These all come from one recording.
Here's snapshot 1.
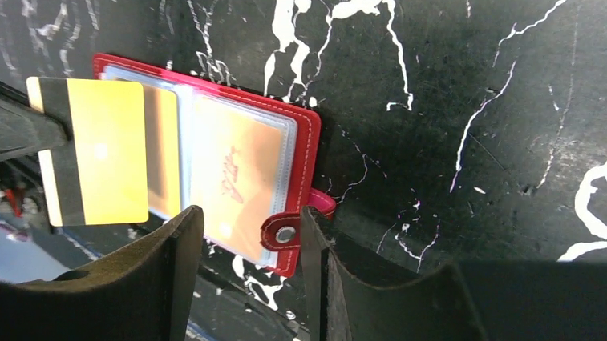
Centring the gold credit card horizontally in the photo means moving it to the right.
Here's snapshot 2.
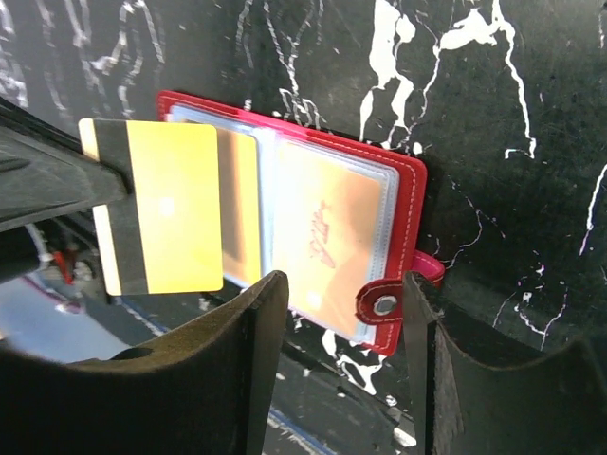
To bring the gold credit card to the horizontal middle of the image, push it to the right.
